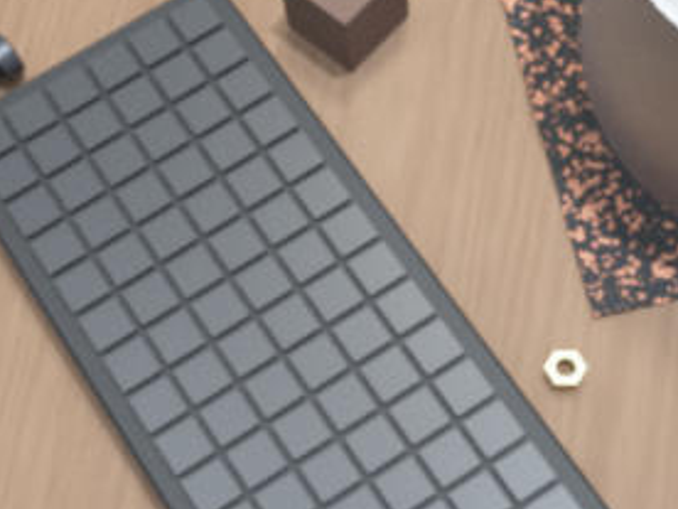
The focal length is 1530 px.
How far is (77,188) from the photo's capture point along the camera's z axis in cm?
59.3

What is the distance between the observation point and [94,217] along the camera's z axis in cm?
58.7

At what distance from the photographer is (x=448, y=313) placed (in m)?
0.56

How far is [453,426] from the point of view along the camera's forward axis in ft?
1.78

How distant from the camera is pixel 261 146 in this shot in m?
0.60

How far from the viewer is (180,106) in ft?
1.98

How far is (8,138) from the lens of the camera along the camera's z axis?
0.60m
